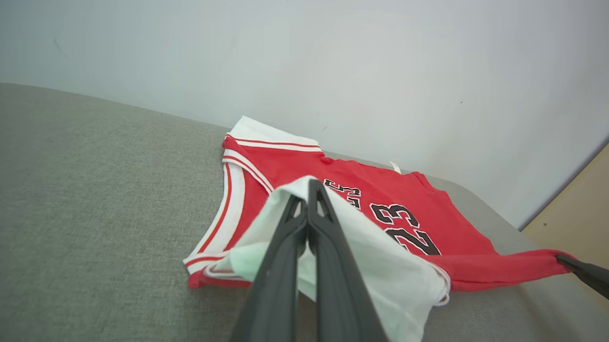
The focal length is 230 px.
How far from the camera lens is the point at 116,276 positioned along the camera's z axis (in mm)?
148

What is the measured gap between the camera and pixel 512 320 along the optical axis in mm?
259

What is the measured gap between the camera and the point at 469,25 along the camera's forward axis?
55.6 centimetres

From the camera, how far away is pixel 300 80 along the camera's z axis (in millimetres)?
544

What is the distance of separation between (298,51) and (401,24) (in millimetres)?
251

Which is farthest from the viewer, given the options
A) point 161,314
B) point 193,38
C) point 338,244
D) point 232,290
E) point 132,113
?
point 193,38

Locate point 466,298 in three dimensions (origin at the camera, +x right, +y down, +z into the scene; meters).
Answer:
(0.187, 0.137, 0.258)

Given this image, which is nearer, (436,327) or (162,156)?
(436,327)

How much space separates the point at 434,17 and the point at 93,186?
2.338ft

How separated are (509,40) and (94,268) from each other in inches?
36.92

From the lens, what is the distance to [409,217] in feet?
1.074

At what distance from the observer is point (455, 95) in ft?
2.142

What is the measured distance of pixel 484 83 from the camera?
652 millimetres

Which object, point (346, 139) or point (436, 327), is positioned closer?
point (436, 327)

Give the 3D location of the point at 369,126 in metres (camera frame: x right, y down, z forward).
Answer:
(0.183, -0.153, 0.647)

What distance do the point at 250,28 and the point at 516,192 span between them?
3.941 feet

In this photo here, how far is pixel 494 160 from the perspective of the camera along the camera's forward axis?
826 mm

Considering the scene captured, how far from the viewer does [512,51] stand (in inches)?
24.20

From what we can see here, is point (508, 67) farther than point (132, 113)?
Yes

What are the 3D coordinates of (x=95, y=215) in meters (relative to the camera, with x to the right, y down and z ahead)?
(-0.163, 0.027, 0.174)

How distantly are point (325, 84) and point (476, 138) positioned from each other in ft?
1.853

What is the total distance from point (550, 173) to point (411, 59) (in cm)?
93.1

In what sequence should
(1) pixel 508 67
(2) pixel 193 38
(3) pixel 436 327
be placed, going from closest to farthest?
(3) pixel 436 327 < (2) pixel 193 38 < (1) pixel 508 67
